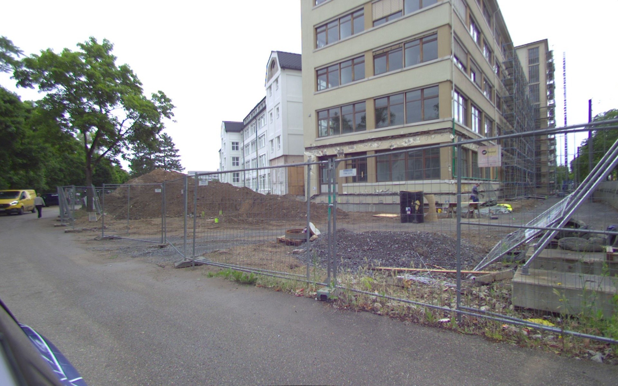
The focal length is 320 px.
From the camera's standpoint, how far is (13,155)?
28147mm

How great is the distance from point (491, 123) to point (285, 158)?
24437 millimetres

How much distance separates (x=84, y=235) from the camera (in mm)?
13291

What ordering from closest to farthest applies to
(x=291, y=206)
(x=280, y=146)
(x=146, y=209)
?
(x=291, y=206)
(x=146, y=209)
(x=280, y=146)

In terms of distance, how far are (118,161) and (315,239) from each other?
23060 mm

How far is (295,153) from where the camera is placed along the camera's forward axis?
1671 inches

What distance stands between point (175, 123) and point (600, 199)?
125ft

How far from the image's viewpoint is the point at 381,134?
2550cm

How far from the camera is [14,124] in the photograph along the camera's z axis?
1029 inches

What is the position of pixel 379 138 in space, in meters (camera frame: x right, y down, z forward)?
(6.05, -4.16, 25.75)

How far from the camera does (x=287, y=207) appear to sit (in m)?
18.5

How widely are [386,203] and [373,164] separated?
10.6 feet

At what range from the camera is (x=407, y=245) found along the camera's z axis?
22.8 feet

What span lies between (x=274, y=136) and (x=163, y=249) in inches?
1432

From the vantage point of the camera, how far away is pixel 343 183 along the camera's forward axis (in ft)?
91.8

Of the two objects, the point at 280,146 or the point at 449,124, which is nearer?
the point at 449,124

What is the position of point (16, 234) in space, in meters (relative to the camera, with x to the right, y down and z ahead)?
(-12.84, 1.82, 14.32)

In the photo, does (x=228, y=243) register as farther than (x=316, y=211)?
No

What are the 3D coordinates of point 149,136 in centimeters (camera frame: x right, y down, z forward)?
(-1028, -358, 2137)

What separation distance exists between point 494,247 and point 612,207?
72.7ft

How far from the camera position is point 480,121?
31539mm

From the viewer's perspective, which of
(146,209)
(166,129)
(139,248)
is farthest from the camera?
(166,129)

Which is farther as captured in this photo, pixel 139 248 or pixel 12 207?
pixel 12 207
